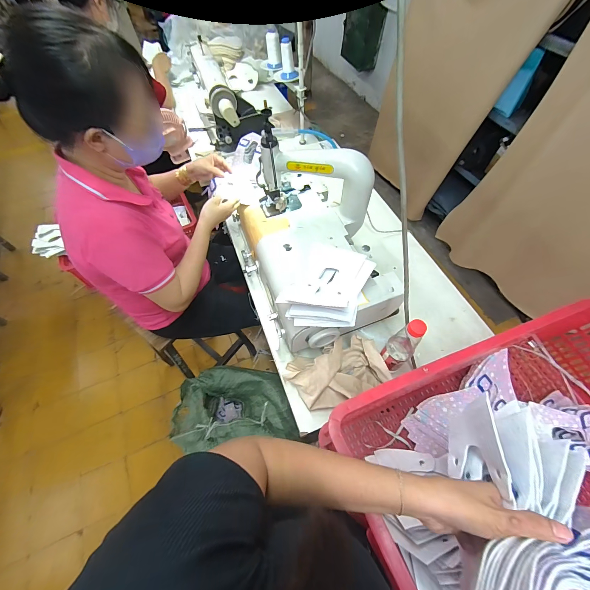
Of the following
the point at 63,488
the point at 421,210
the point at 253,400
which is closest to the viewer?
the point at 253,400

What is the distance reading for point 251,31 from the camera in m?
1.84

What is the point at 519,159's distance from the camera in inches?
45.75

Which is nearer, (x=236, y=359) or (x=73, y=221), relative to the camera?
(x=73, y=221)

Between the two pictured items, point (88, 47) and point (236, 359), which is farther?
point (236, 359)

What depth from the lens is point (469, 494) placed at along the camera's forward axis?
287mm

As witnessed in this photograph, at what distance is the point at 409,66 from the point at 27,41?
1683 millimetres

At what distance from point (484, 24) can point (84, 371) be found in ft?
7.87

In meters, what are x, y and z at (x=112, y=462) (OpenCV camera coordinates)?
(-0.812, 0.742, 1.229)

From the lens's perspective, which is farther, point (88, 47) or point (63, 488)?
point (63, 488)

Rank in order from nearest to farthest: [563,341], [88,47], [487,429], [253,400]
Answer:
1. [487,429]
2. [88,47]
3. [563,341]
4. [253,400]

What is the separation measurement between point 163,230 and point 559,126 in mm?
1424

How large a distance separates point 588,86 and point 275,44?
1090 millimetres

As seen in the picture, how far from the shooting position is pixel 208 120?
1206mm

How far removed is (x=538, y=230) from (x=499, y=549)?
56.98 inches

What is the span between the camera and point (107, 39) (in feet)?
1.35

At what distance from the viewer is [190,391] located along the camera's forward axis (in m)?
1.04

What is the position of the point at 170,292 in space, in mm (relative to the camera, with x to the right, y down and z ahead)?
(-293, -6, 654)

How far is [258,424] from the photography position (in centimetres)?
82.1

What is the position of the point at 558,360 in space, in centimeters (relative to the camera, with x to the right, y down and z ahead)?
(61.6, 15.3, 64.9)

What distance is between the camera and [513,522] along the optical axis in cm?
26.1

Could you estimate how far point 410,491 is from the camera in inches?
11.51

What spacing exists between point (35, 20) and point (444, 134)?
5.211ft
